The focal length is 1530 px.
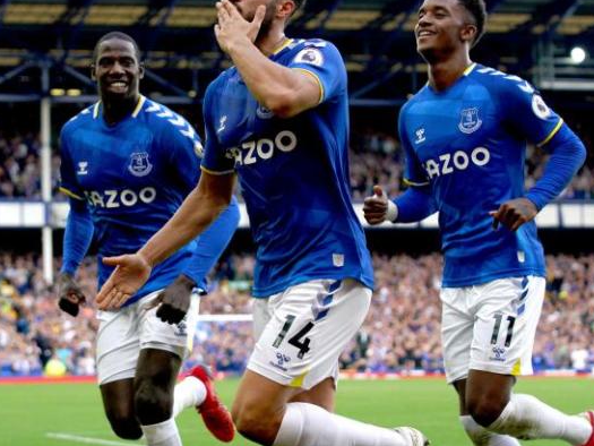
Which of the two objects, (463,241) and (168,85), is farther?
(168,85)

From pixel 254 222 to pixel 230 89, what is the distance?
1.85 feet

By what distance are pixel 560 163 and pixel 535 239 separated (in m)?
0.42

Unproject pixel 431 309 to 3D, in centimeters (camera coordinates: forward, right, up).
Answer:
(5169, 456, -293)

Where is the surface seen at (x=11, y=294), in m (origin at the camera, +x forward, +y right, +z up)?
(50.13, -9.38, -2.36)

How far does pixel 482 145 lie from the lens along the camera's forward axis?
7.74m

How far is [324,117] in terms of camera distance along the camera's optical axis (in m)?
6.25

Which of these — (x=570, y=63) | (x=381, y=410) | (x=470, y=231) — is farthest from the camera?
(x=570, y=63)

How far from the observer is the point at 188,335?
8.66m

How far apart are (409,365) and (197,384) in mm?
38106

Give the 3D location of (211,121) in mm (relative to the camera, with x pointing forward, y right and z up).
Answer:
(6534, -368, 433)

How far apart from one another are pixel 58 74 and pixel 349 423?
159 ft

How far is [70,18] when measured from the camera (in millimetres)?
50478

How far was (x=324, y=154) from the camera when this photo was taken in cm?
625

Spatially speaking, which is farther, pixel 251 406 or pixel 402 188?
pixel 402 188

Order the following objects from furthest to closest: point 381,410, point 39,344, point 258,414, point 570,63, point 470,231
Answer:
point 570,63, point 39,344, point 381,410, point 470,231, point 258,414

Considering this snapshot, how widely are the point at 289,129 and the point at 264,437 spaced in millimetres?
1254

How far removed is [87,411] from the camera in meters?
25.8

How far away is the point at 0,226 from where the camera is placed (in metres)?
51.9

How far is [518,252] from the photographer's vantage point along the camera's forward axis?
7.63 m

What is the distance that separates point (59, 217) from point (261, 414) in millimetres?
47112

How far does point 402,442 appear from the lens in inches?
253

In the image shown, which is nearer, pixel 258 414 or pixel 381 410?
pixel 258 414
